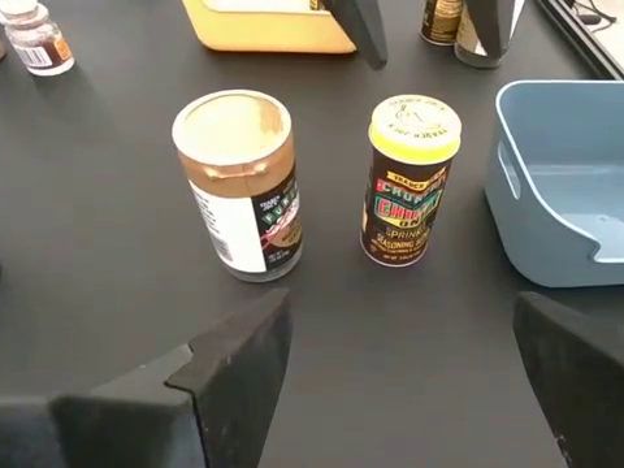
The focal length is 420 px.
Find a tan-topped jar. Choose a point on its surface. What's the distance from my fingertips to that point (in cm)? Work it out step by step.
Where the fingertips would meet: pixel (406, 307), depth ≈ 10.9 cm
Tan-topped jar: pixel (234, 182), depth ≈ 20.1 cm
Forward = object depth − fingertip depth = 20.1 − 10.9 = 9.2 cm
Right of the fingertips ≈ -7.3 cm
Down from the fingertips ≈ -4.4 cm
Straight-line distance = √(forward² + right² + down²) = √(9.2² + (-7.3)² + (-4.4)²) = 12.5 cm
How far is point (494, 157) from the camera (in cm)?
30.7
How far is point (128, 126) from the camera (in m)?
0.367
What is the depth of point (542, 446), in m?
0.232
